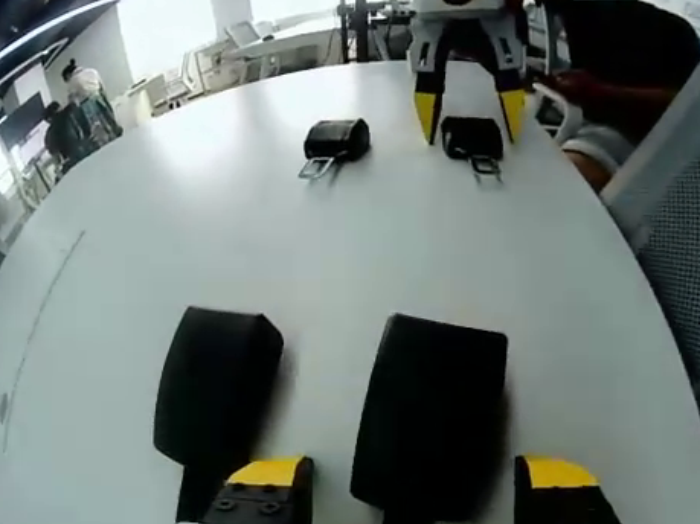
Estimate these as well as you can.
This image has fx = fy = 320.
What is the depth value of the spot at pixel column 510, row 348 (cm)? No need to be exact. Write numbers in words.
Thirteen centimetres.

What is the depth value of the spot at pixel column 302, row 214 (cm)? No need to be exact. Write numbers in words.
Twenty-three centimetres.

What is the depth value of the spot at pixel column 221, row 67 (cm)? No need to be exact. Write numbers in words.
Two hundred ninety-five centimetres.

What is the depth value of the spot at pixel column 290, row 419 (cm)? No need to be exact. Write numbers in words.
Thirteen centimetres.

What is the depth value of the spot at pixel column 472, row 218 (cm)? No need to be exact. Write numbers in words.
Twenty centimetres.

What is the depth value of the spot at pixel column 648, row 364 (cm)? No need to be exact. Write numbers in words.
Eleven centimetres.

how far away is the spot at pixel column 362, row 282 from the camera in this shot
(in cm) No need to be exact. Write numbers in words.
Eighteen centimetres.

